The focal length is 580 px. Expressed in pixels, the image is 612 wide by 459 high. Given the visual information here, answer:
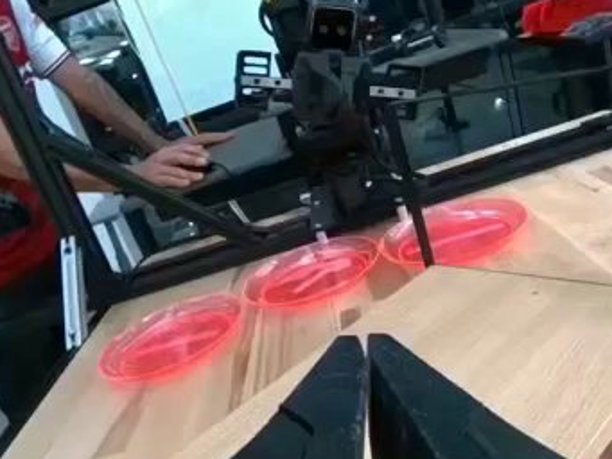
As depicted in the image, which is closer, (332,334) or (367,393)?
(367,393)

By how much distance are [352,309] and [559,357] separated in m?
0.257

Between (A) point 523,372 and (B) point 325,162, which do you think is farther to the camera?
(B) point 325,162

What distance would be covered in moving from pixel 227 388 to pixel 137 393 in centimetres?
10.0

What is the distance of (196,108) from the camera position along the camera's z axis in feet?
10.902

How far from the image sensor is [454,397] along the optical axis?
0.076 metres

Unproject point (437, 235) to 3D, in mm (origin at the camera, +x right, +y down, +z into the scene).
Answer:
(144, 8, 637)

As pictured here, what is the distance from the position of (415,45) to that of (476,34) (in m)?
0.120

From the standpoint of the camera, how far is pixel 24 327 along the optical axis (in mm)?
816

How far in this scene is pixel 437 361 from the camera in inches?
13.57

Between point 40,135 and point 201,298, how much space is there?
285 millimetres

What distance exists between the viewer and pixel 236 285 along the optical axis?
702 millimetres

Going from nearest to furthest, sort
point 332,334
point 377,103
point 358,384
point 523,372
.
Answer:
1. point 358,384
2. point 523,372
3. point 332,334
4. point 377,103

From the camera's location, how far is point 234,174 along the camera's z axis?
109.2cm

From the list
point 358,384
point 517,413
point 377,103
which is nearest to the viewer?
point 358,384

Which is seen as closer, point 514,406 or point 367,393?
point 367,393

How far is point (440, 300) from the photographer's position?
0.411 metres

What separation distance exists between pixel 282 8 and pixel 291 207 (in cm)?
47.0

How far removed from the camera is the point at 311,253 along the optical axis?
721 millimetres

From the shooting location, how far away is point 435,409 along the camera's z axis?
0.072 metres

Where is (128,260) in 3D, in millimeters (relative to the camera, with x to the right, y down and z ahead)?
(-270, 49, 881)

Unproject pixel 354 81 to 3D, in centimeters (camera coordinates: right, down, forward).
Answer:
(4.6, -13.9, 55.7)

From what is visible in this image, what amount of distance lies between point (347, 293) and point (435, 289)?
166mm
